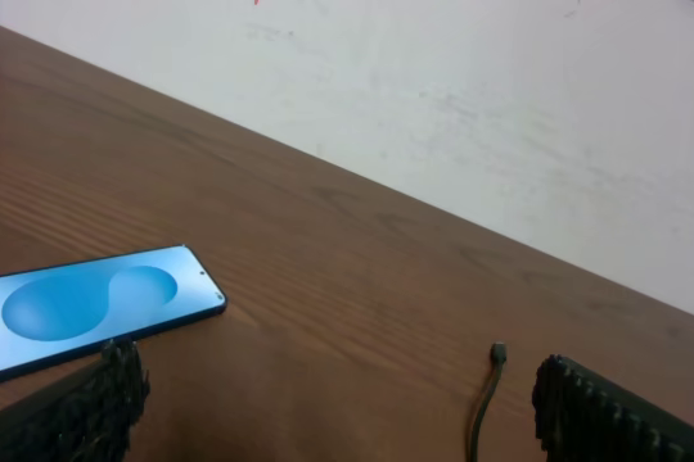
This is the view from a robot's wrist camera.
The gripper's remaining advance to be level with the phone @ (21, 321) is 124 millimetres.
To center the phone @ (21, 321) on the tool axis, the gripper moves 187 millimetres left and 83 millimetres down.
